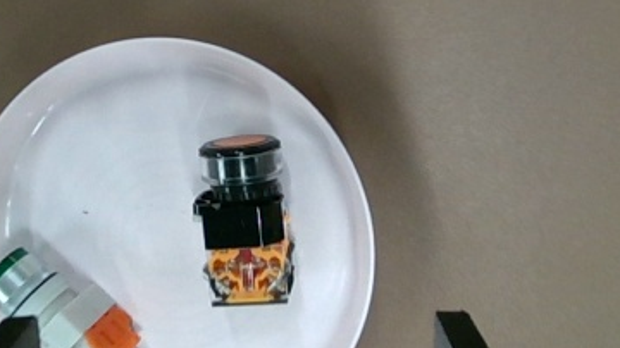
In a straight line, how far is the orange switch at 245,221 from the fingertips in centimeters?
10.9 cm.
The distance from the gripper fingertips to the dish at 28,150 is what in centimeters?
17.9 cm.
